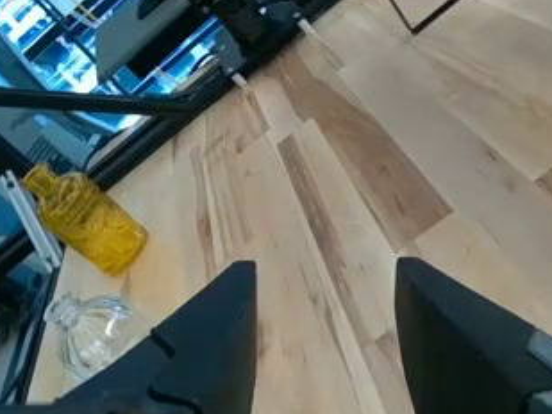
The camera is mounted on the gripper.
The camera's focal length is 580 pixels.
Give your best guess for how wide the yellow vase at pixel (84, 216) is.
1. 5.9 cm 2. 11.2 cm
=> 1.
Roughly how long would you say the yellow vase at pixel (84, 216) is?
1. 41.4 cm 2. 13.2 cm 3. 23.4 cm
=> 2.
